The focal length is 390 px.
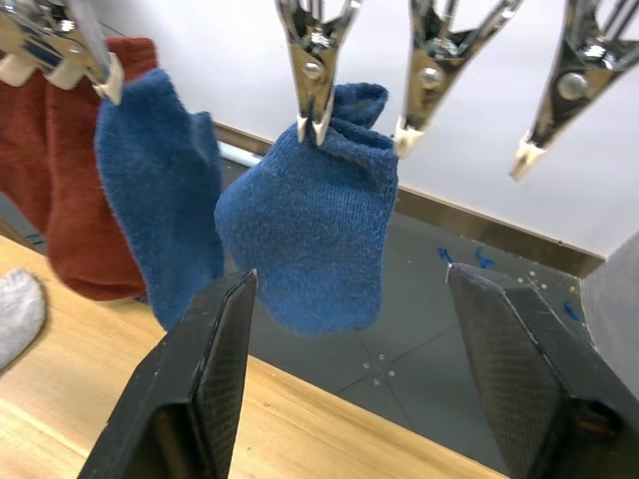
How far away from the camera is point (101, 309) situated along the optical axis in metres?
0.29

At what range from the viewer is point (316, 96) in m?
0.13

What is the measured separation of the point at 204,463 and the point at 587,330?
47.61 inches

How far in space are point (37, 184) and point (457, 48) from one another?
237 millimetres

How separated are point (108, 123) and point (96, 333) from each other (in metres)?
0.17

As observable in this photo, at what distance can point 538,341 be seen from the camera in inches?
2.55

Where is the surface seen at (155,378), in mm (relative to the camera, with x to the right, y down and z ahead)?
(-26, 22, 62)

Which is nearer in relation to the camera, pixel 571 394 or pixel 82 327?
pixel 571 394

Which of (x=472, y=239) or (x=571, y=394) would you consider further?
(x=472, y=239)

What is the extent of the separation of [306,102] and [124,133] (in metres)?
0.10

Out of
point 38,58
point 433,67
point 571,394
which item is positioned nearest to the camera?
point 571,394

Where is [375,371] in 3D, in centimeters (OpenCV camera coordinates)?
(13.0, 30.4, 89.6)

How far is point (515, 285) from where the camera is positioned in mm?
82

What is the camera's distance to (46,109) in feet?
0.67

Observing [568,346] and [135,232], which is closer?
[568,346]

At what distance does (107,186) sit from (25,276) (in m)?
0.17

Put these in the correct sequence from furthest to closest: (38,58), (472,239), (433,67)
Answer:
(472,239) > (38,58) > (433,67)

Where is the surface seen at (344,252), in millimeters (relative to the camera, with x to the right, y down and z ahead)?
(12, 7, 183)

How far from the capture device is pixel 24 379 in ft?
0.85

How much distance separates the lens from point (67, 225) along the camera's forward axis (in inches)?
9.08

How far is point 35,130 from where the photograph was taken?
0.21 m

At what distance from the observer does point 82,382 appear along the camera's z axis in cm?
25.9

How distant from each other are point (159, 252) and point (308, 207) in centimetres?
10.0
